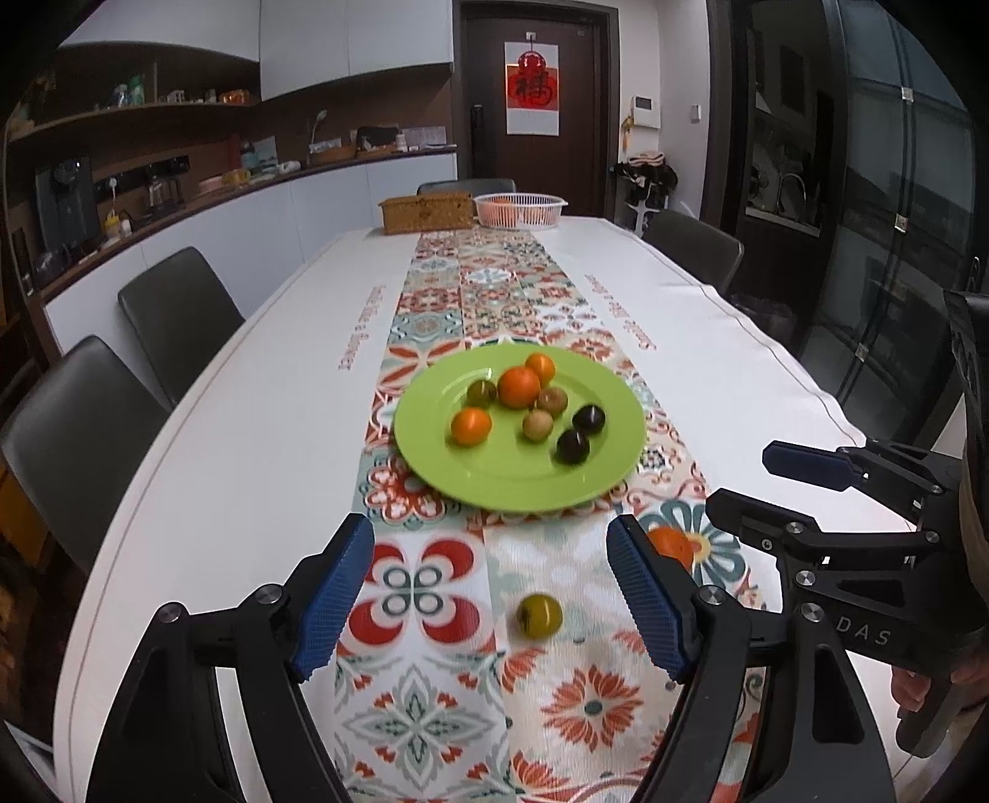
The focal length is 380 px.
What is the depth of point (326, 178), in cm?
153.5
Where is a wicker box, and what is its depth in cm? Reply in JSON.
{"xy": [444, 210], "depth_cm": 92.1}
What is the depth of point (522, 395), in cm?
33.5
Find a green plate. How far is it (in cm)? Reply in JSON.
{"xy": [513, 475], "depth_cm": 29.0}
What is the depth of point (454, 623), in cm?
20.8
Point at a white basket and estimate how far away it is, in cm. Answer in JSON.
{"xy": [506, 210], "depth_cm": 91.4}
